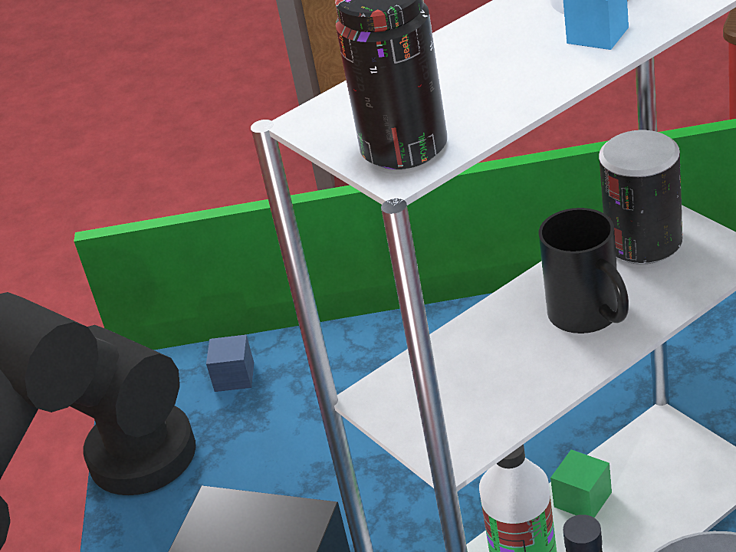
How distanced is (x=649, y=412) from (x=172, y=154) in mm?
2499

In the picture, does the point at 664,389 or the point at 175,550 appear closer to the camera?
the point at 175,550

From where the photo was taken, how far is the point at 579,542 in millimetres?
1162

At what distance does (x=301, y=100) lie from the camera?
3.473 meters

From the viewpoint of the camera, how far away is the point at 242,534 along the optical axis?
1510mm

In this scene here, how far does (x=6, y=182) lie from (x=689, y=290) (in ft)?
9.628

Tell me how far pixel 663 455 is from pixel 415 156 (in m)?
0.689

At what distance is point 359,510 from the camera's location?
141.3 cm

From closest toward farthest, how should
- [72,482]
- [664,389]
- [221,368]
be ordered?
[664,389], [221,368], [72,482]

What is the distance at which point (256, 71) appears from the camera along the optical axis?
425.6 centimetres

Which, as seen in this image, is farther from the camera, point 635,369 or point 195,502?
point 635,369

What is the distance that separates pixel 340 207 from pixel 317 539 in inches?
21.86

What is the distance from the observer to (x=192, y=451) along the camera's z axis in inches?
68.37

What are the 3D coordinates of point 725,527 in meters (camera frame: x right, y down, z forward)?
(0.372, 0.262, 1.535)

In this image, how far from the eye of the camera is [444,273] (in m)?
1.994

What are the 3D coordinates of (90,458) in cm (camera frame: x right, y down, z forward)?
(-32.4, 21.2, 172.0)

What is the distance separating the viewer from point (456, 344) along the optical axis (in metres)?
1.366
